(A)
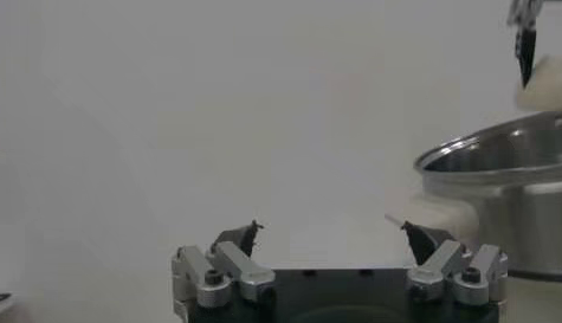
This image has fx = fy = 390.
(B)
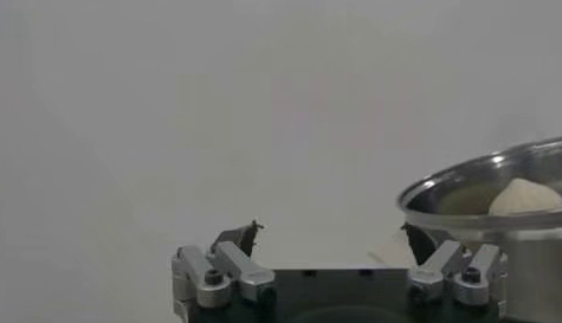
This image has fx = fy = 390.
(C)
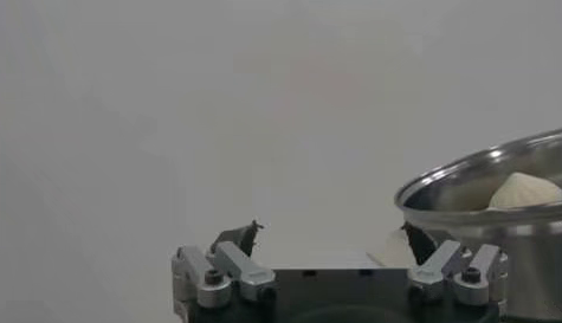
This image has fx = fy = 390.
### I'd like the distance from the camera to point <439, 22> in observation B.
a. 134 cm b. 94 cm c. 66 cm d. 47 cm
c.

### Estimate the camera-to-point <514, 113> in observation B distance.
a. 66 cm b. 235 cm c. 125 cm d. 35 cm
a.

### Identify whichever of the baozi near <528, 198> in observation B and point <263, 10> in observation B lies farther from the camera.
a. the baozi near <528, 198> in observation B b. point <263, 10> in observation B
b.

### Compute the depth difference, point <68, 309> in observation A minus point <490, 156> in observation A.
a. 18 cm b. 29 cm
b.

